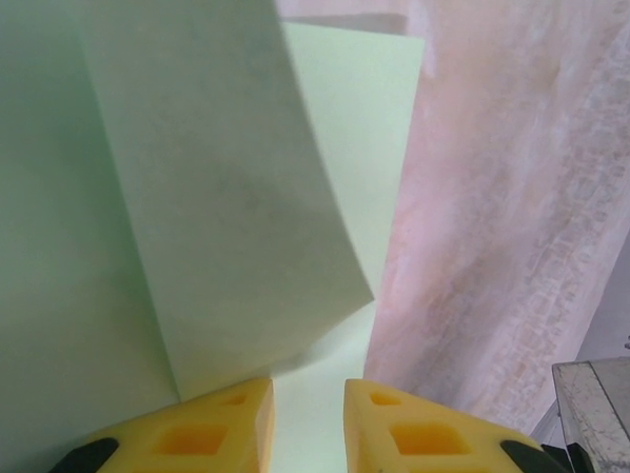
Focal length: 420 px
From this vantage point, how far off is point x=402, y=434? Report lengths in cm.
7.0 cm
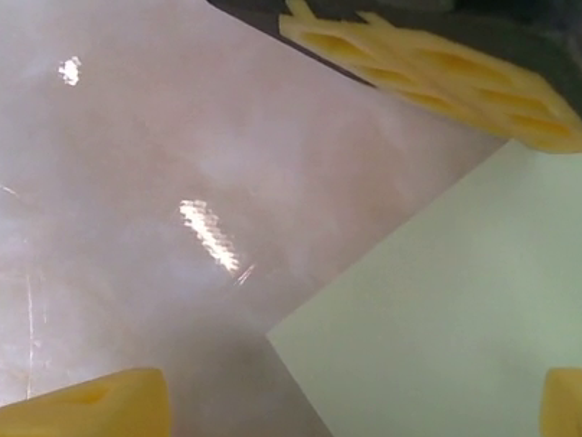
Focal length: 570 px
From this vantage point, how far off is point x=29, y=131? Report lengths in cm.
12.2 cm
